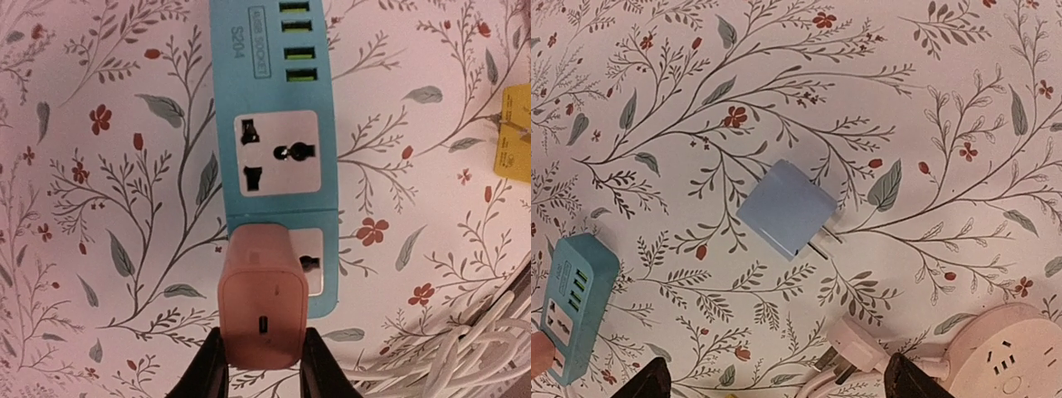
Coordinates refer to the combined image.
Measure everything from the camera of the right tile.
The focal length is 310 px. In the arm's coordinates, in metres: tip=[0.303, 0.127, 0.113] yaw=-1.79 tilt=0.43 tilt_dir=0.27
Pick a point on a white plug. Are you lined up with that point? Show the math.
White plug: pixel (854, 343)
Spot straight below the gripper: (810, 287)
Offset right in the picture ~ 0.029 m
Offset up in the picture ~ -0.022 m
Picture right, in the arm's axes = (cos(yaw), sin(yaw)) = (cos(-1.79), sin(-1.79)) = (-0.217, -0.976)
Picture up, in the arm's axes = (-sin(yaw), cos(yaw)) = (0.976, -0.217)
Move = offset right * picture right + offset up * picture up = 0.029 * (-0.217, -0.976) + (-0.022) * (0.976, -0.217) = (-0.028, -0.024) m
Goal = tip + move = (0.303, 0.127) + (-0.028, -0.024) = (0.275, 0.103) m
Length of the move = sqrt((-0.028)**2 + (-0.024)**2) = 0.037 m
Lined up (within 0.02 m)? 0.037 >= 0.02, so no
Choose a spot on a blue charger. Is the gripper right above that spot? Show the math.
Blue charger: pixel (786, 220)
Spot straight below the gripper: (810, 287)
Offset right in the picture ~ -0.009 m
Offset up in the picture ~ 0.046 m
Picture right, in the arm's axes = (cos(yaw), sin(yaw)) = (cos(-1.79), sin(-1.79)) = (-0.217, -0.976)
Picture up, in the arm's axes = (-sin(yaw), cos(yaw)) = (0.976, -0.217)
Move = offset right * picture right + offset up * picture up = -0.009 * (-0.217, -0.976) + 0.046 * (0.976, -0.217) = (0.047, -0.001) m
Goal = tip + move = (0.303, 0.127) + (0.047, -0.001) = (0.350, 0.126) m
Length of the move = sqrt(0.047**2 + (-0.001)**2) = 0.047 m
Lined up (within 0.02 m)? 0.047 >= 0.02, so no
